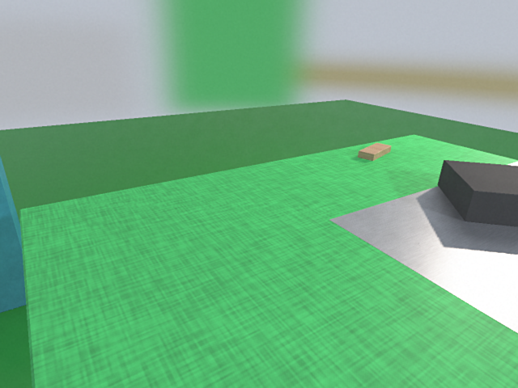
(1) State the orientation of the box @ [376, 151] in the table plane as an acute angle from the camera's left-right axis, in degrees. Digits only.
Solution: 49
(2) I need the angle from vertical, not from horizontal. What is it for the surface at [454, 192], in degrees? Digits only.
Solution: 0
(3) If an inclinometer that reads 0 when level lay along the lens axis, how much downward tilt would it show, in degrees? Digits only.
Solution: 24
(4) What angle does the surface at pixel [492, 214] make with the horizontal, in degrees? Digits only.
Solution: 90
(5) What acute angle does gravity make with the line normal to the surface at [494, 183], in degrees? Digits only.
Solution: 0
